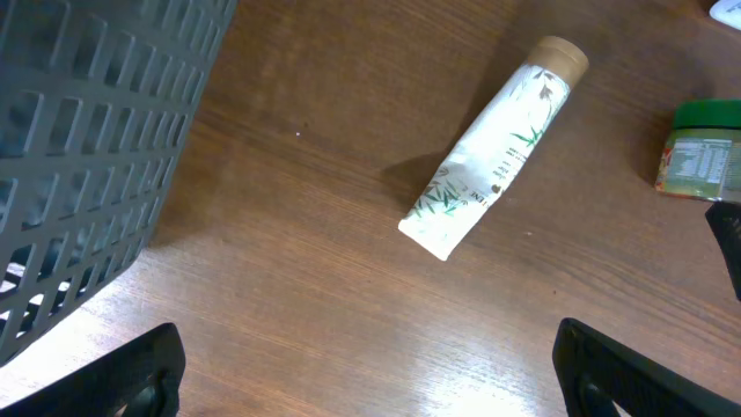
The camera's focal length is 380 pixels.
Reading the photo as a north-up map, which of the gold cap at 557,56 or the green-lidded jar would you reach first when walking in from its southern edge?
Answer: The green-lidded jar
If a sheet were pulled sideways across the picture so it covered the gold cap at 557,56 before the green-lidded jar, which side would it come from, right or left?
Answer: Left
Which way should the gripper move sideways to bump into the green-lidded jar, right or left, from the camera's view?
Answer: Right
Working up from the photo's lower edge, would the gold cap at 557,56 be met sooner than the green-lidded jar?
Answer: No
